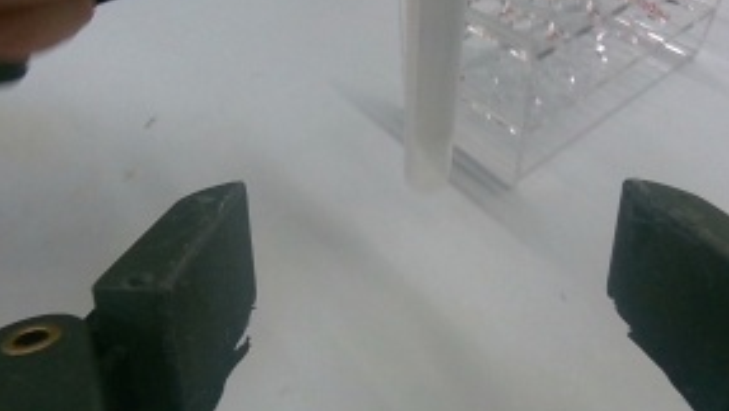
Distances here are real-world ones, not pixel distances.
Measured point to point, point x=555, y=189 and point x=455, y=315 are 83 millimeters apart.
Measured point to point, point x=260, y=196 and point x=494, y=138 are 113 millimeters apart.
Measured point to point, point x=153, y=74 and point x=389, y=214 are 187 millimeters apart.
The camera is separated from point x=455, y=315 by 214 millimeters.
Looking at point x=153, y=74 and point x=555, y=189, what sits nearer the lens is point x=555, y=189.
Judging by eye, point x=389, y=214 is 253 millimeters from the camera.
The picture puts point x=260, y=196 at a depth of 268 millimeters.
